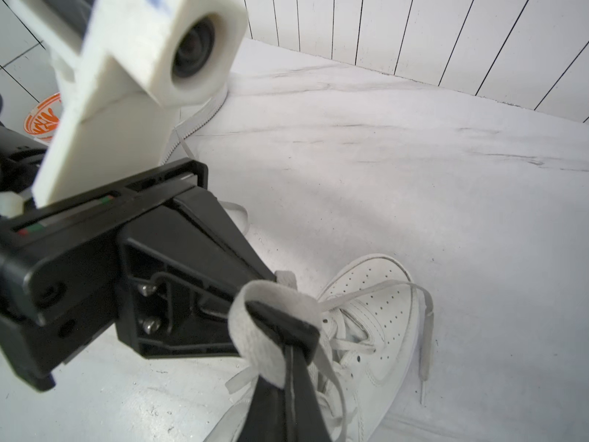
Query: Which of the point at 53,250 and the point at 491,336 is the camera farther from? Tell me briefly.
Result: The point at 491,336 is the more distant one.
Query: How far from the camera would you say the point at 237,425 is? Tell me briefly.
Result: About 7.7 in.
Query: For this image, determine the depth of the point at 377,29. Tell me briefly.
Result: The depth is 16.8 in.
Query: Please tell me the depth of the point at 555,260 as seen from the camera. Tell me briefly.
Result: Maybe 10.7 in.
